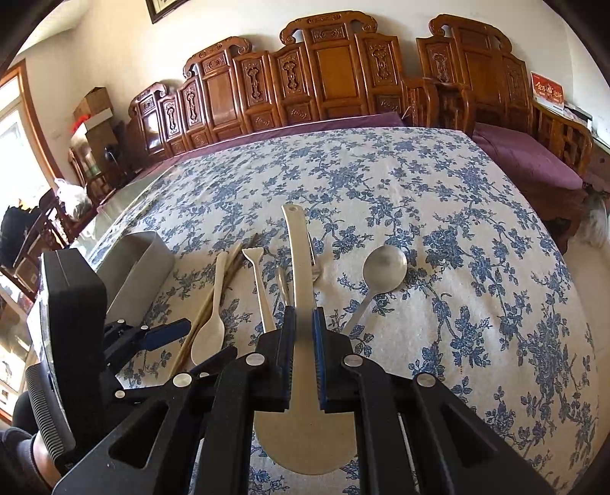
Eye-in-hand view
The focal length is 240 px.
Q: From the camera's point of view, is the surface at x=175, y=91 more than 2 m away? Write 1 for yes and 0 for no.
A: 0
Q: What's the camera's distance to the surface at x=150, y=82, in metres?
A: approx. 1.119 m
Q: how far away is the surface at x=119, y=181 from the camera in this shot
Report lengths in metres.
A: approx. 1.388 m
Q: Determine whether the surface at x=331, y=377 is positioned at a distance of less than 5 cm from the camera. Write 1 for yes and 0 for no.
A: 0
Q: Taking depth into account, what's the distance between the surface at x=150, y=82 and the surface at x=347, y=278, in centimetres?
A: approx. 202.4 cm
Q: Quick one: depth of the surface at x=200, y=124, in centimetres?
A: approx. 126.0 cm
